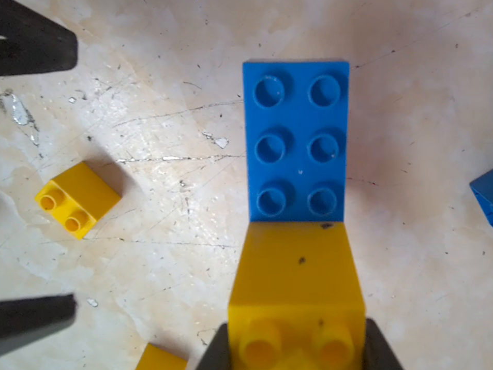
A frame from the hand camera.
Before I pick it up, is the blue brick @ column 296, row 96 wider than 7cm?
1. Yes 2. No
2. No
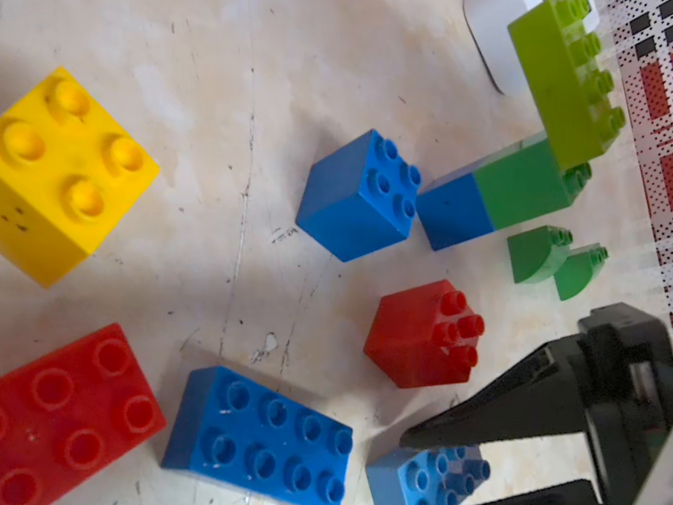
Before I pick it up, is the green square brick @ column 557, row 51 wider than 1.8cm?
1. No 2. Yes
2. Yes
